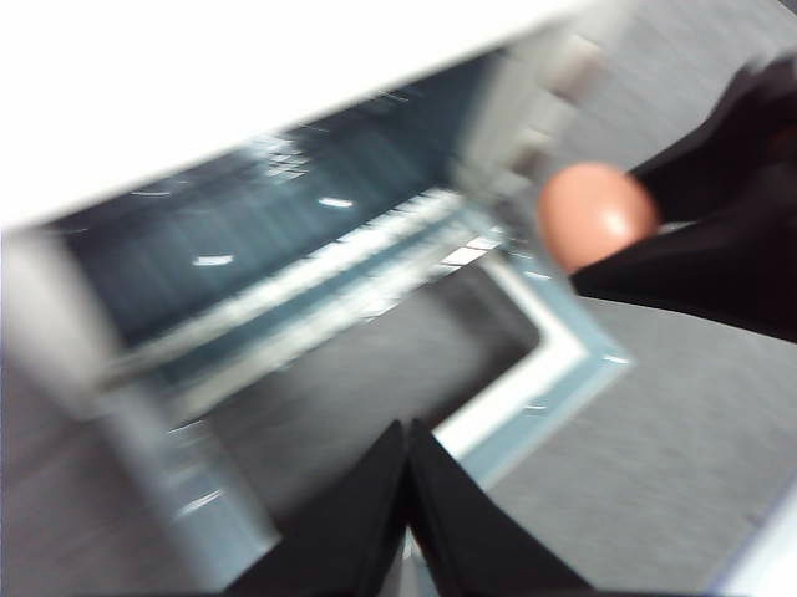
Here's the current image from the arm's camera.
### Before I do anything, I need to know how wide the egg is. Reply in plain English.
Roughly 3.7 cm.

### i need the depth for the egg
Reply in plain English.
Close to 18.3 cm.

